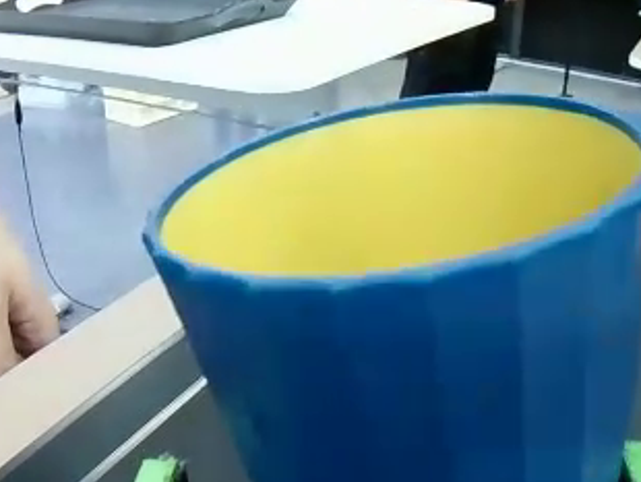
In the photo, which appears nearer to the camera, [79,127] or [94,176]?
[94,176]

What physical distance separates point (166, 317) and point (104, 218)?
2.179 m

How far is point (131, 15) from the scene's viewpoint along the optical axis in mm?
887

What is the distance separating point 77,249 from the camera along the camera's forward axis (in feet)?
7.240

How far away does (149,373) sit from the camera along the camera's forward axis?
0.254 metres

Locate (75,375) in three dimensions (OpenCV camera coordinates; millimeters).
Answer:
(-93, 50, 271)

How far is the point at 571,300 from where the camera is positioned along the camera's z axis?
0.280ft

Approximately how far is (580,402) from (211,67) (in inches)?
26.15

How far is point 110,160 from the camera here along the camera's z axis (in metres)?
2.880

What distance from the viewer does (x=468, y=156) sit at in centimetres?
14.0

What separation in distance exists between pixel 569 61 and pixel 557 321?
14.723 ft

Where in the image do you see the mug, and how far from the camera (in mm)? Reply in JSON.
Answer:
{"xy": [431, 439], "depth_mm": 91}

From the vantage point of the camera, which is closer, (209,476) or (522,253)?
(522,253)

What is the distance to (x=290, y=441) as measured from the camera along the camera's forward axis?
0.322 ft

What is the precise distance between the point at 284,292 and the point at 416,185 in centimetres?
6.5

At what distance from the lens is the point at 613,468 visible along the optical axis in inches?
4.25

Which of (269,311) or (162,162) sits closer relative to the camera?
(269,311)

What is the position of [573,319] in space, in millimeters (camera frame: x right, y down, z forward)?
(31, 9, 87)
